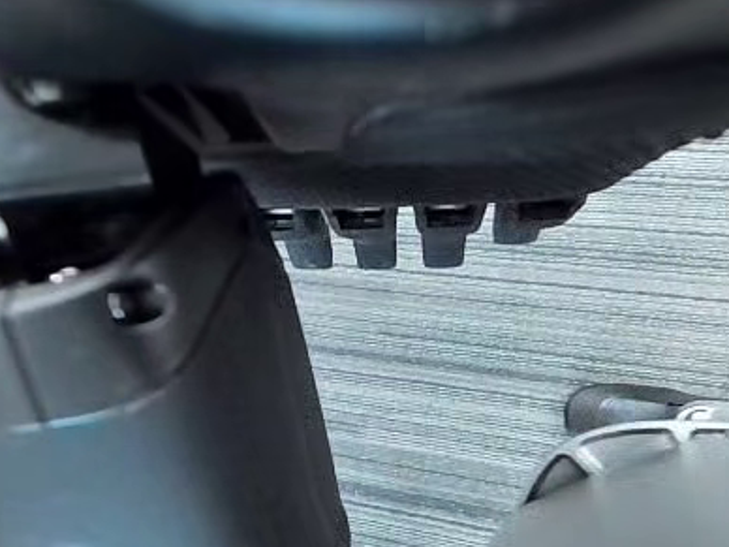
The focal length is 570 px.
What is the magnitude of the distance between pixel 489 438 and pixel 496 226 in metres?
0.496

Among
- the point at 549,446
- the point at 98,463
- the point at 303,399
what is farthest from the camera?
the point at 549,446

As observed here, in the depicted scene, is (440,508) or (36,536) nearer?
(36,536)

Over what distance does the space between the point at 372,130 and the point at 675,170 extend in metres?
0.609

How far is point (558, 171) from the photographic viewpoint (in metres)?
0.069

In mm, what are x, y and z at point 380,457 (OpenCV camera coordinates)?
(17, 195, 581)

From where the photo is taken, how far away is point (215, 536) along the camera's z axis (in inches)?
2.15

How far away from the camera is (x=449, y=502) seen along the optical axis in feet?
1.823

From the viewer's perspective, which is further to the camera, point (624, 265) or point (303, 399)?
point (624, 265)

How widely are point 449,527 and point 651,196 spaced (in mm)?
390

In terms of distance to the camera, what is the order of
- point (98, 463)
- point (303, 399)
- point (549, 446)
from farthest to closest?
point (549, 446) → point (303, 399) → point (98, 463)

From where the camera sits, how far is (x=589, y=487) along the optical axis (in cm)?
15.0

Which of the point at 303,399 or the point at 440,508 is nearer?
the point at 303,399

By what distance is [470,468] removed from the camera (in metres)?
0.558

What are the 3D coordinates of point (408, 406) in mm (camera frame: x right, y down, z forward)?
(47, 141, 586)

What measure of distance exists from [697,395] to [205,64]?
23.50 inches

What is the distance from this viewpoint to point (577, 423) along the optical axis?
53.2cm

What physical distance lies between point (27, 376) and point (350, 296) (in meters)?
0.581

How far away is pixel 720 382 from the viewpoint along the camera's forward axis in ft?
1.717

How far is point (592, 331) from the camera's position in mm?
560

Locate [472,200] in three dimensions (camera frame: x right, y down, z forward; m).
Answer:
(0.015, -0.010, 0.078)

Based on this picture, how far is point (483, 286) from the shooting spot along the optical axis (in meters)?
0.595
